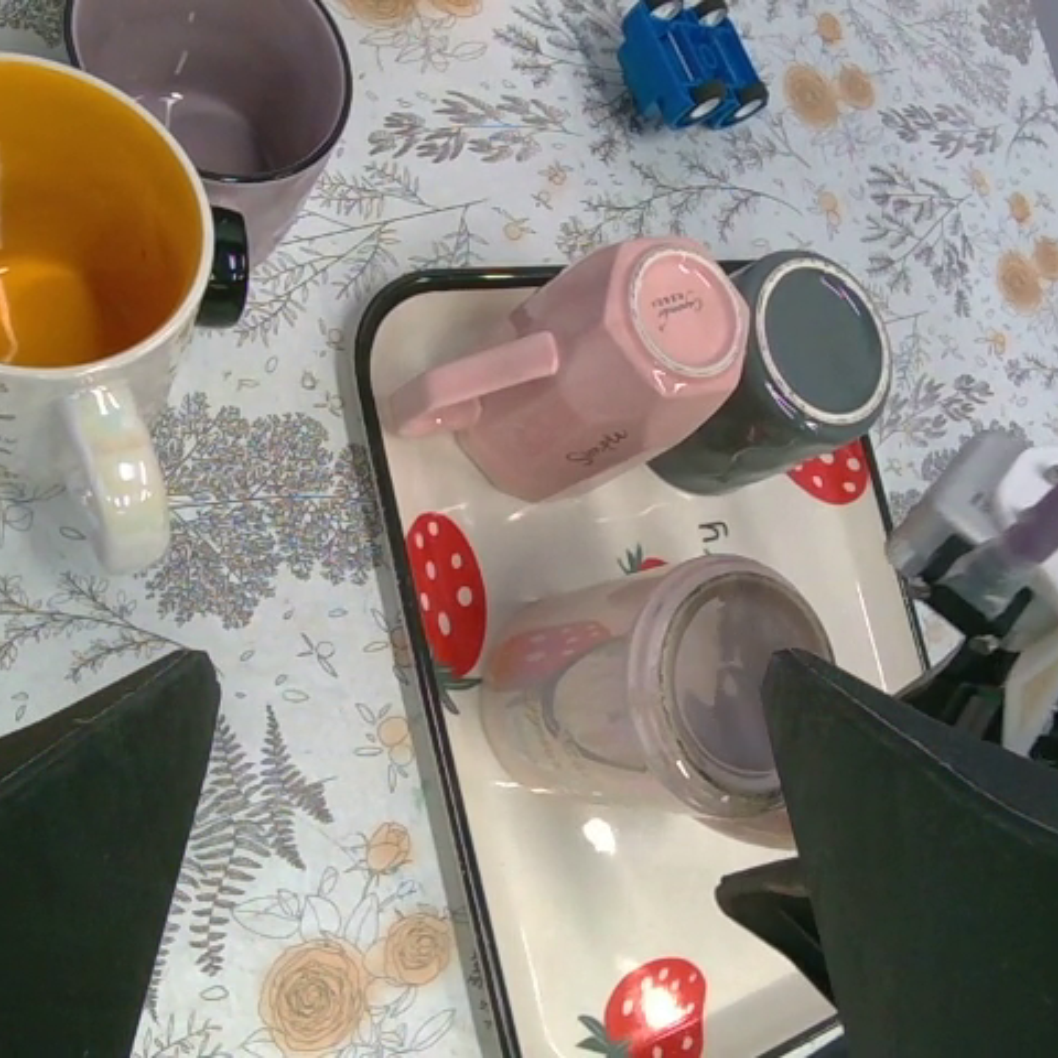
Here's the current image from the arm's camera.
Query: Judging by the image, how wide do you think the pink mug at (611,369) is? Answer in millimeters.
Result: Roughly 72 mm.
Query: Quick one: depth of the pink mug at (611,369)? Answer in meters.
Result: Roughly 0.317 m.
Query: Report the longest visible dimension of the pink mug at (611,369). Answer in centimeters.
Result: Roughly 12.5 cm.
